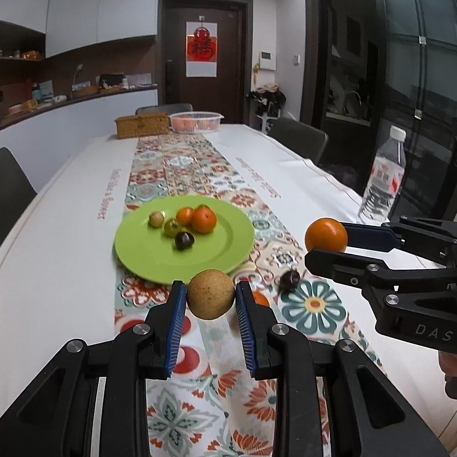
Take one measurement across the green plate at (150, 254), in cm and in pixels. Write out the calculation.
Real size ≈ 21.5 cm
Edge pixels: (114, 242), (254, 236)
Apparent size = sqrt((254 - 114)^2 + (242 - 236)^2) = 140 px
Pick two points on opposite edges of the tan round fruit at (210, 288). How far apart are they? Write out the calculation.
Real size ≈ 2.8 cm
Edge pixels: (210, 269), (210, 319)
Apparent size = 319 - 269 = 50 px
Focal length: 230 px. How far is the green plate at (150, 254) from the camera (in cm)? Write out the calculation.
Depth = focal length * real size / apparent size = 230 * 21.5 / 140 = 35.3 cm
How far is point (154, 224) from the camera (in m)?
0.369
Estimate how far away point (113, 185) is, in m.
0.533
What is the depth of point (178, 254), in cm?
32.8
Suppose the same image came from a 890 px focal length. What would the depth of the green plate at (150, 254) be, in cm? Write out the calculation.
Depth = focal length * real size / apparent size = 890 * 21.5 / 140 = 136.7 cm
